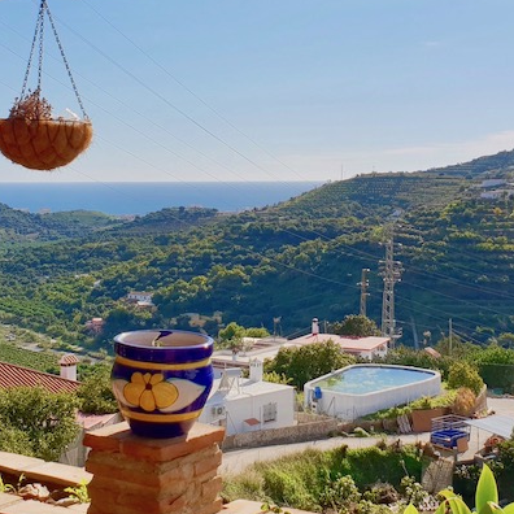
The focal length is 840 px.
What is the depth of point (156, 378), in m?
2.424
